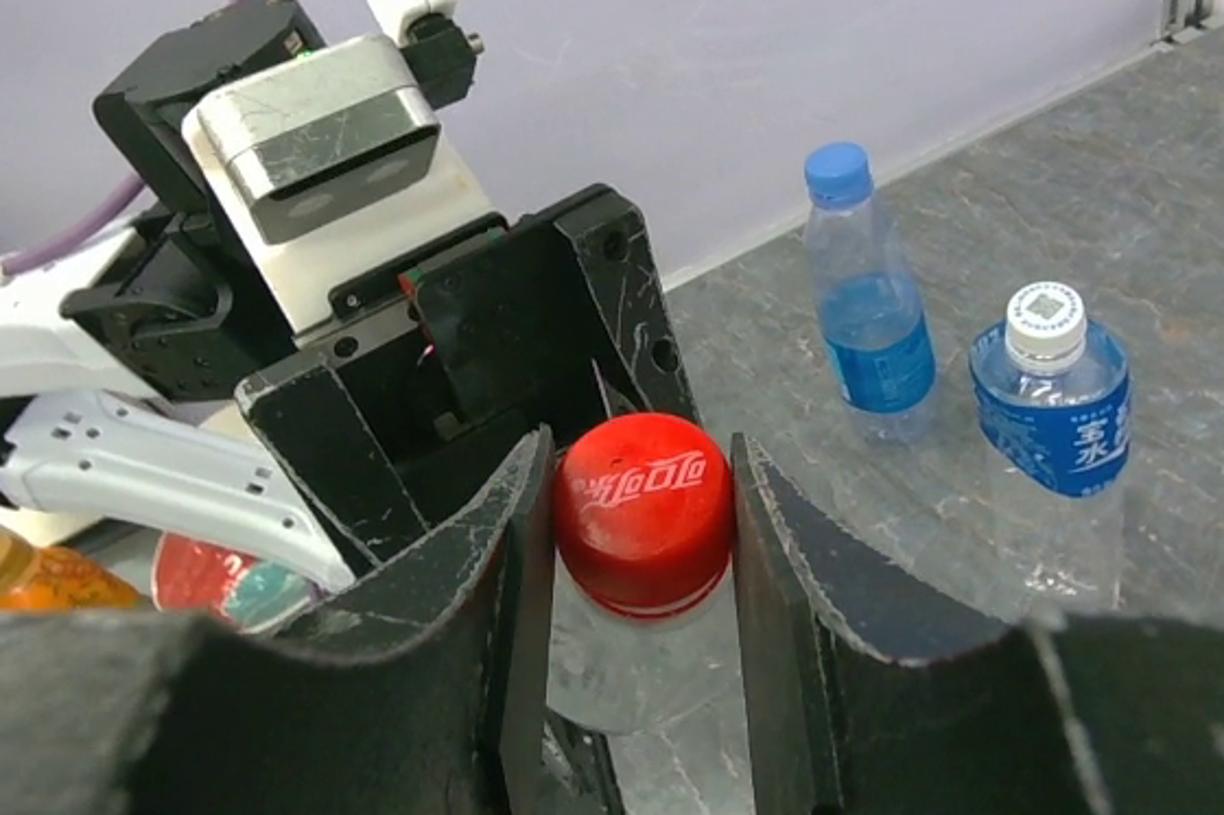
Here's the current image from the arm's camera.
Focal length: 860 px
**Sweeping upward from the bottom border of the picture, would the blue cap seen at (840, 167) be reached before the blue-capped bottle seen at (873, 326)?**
no

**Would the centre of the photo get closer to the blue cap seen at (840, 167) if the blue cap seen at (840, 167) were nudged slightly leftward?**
yes

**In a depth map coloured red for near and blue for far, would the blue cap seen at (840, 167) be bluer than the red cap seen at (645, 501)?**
yes

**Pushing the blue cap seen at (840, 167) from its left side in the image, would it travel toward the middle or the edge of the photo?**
the edge

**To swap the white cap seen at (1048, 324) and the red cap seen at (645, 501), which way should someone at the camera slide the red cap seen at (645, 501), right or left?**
right

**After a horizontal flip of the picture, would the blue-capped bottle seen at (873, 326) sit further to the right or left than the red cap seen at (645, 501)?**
left

